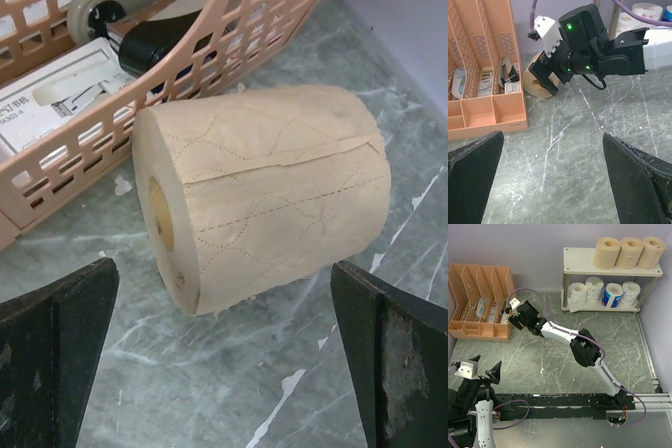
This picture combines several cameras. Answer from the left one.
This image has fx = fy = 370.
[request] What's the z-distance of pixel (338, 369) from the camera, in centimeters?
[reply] The depth is 26.6 centimeters.
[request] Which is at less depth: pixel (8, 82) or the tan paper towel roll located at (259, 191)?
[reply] The tan paper towel roll located at (259, 191) is closer to the camera.
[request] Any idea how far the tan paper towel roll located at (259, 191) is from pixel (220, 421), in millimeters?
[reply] It comes to 162 millimeters.
